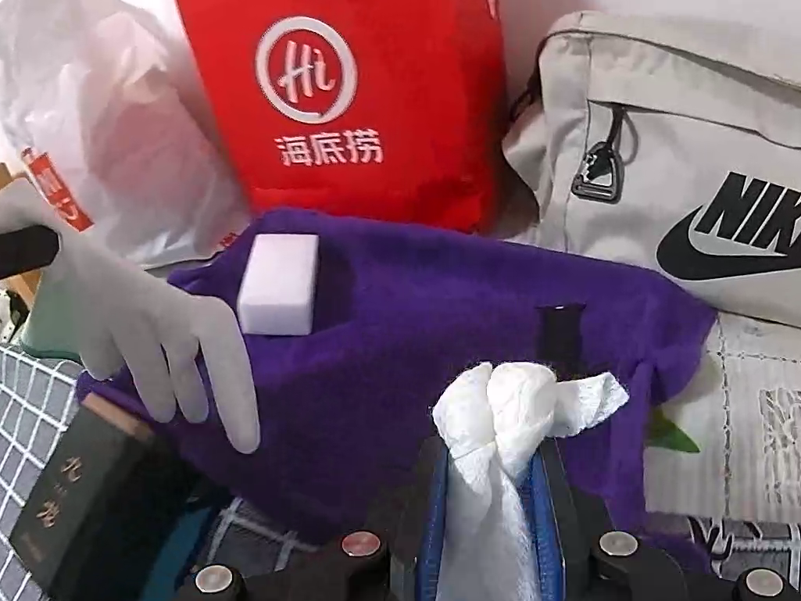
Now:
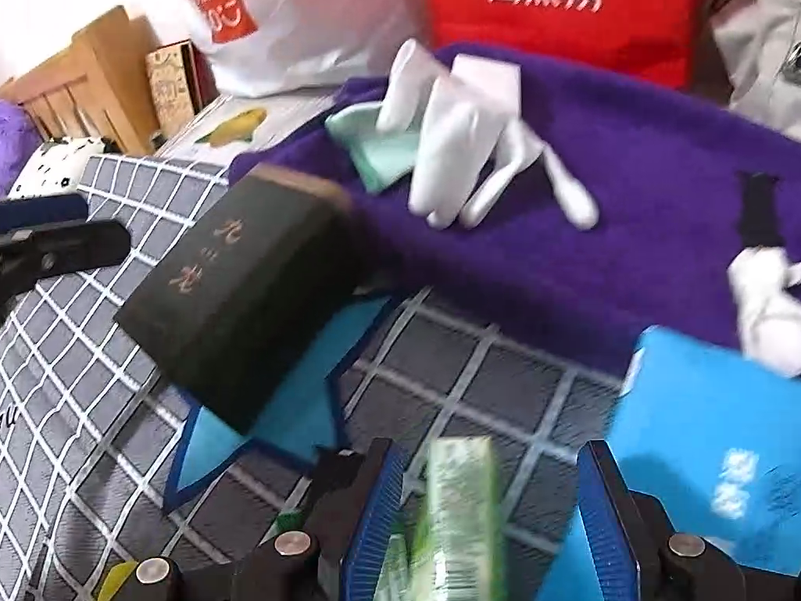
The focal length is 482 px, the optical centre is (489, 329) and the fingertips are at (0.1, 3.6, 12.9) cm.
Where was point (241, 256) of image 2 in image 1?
[82, 493]
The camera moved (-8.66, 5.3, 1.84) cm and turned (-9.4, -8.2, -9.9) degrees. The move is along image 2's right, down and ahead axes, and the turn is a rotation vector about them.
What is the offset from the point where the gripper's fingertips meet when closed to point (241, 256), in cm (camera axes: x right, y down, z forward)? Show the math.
In image 1: (82, 493)
Lens distortion: too large to triangulate
Depth ≈ 19.7 cm
Right of the camera ≈ -11.3 cm
Down from the camera ≈ -3.3 cm
Offset = (right, down, depth) - fingertips = (-11.3, -3.3, 19.7) - (0.1, 3.6, 12.9) = (-11.4, -6.9, 6.8) cm
Would the fingertips close on that exact spot? no
